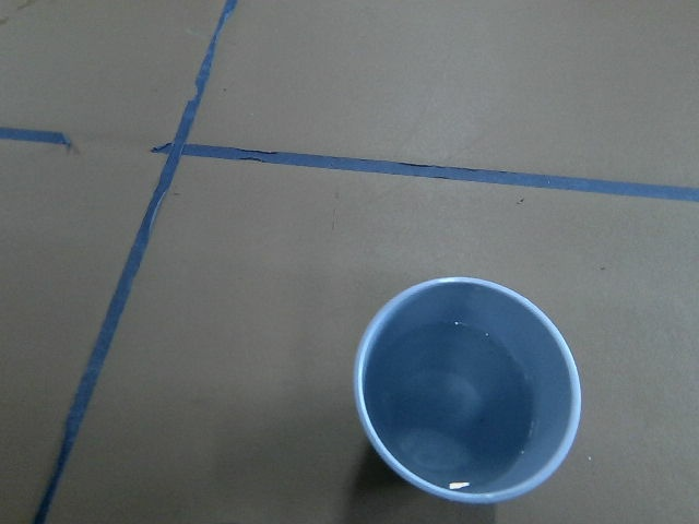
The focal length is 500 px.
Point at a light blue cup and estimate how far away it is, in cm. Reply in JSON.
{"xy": [466, 382], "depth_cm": 26.3}
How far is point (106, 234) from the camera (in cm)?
33.4
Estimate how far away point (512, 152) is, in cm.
34.7
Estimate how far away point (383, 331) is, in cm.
20.8
